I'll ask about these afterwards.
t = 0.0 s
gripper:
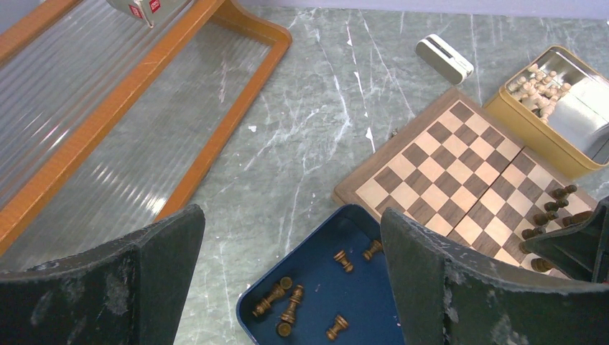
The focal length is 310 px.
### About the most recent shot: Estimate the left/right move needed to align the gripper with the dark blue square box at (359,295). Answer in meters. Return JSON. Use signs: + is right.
{"right_m": 0.074}

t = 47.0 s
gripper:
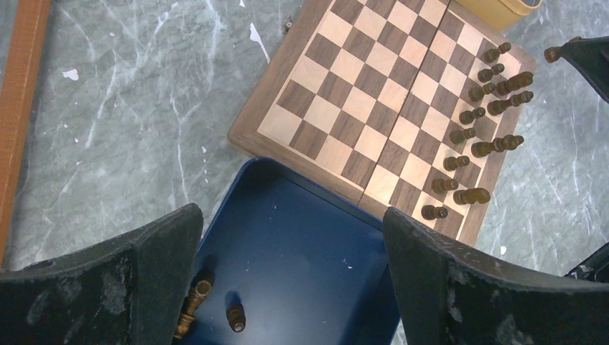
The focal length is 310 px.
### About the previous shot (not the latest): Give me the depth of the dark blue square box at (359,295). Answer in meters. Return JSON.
{"result_m": 0.378}

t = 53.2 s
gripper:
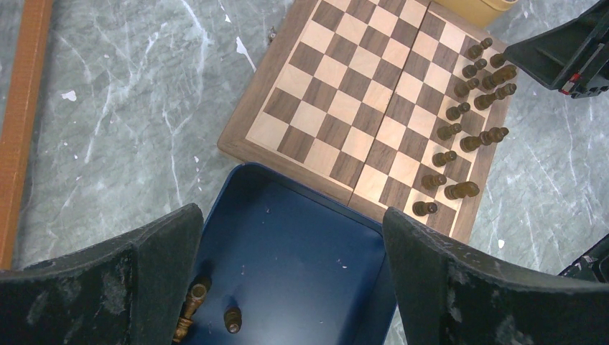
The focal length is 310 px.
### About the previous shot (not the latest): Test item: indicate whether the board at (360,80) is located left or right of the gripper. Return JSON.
{"result": "right"}

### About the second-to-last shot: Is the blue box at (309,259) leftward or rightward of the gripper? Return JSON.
{"result": "right"}

